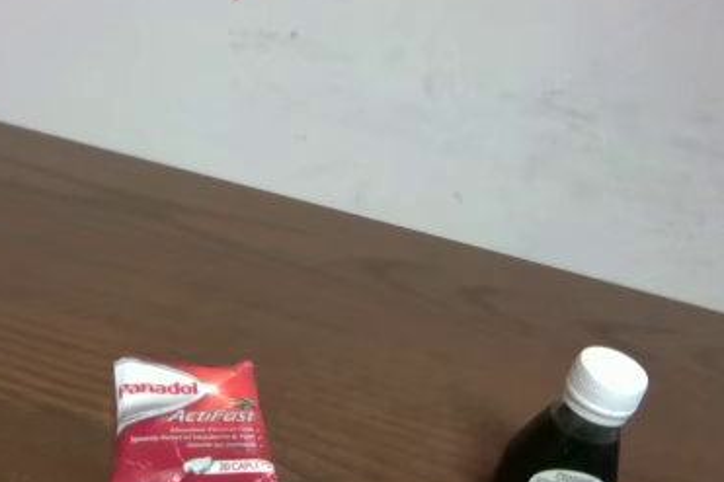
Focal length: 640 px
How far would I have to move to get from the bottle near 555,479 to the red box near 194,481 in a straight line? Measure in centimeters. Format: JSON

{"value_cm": 15.5}

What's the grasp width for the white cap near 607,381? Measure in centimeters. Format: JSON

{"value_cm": 3.0}

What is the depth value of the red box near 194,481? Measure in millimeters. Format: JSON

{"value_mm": 265}

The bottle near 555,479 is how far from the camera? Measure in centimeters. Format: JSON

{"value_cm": 27.6}

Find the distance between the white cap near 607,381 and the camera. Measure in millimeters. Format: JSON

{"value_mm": 255}

